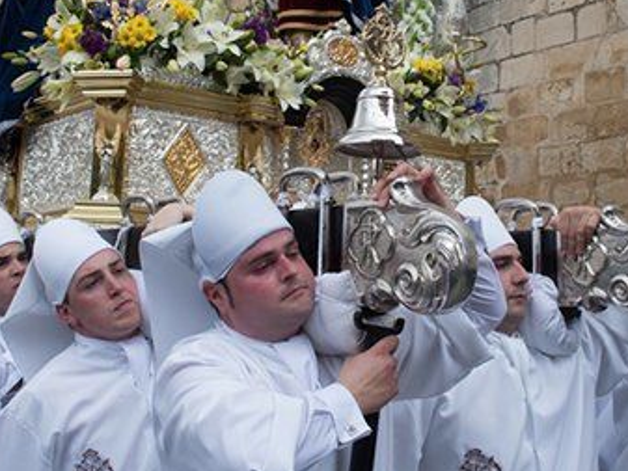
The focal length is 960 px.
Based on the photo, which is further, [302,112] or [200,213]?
[302,112]

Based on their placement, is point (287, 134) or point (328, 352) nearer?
point (328, 352)

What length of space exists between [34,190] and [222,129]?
1101 mm

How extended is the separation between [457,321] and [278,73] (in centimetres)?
286

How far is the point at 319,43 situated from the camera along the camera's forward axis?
195 inches

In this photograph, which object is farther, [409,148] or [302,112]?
[302,112]

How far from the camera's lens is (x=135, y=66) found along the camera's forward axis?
4.49m

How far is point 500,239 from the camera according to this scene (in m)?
2.89

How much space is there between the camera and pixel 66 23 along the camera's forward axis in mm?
4594

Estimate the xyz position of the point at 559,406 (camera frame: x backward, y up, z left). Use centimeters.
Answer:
(-326, -57, -83)

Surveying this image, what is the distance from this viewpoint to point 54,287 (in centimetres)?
267

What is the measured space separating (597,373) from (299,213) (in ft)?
5.60

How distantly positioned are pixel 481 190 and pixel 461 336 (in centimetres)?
599

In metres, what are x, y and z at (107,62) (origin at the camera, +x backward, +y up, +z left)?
(-4.49, 0.82, 0.97)

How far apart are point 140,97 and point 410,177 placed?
265 centimetres

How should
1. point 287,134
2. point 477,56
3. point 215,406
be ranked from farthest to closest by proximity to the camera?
point 477,56, point 287,134, point 215,406

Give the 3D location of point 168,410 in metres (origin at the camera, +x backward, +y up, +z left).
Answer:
(-1.89, -0.33, 0.28)

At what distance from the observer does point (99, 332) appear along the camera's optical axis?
271 cm

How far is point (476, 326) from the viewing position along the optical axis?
2.21m

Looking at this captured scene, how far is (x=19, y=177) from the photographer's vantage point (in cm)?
526

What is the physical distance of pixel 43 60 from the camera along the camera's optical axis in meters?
4.69

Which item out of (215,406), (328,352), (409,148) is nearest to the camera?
(215,406)

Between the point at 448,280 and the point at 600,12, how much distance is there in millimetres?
6422
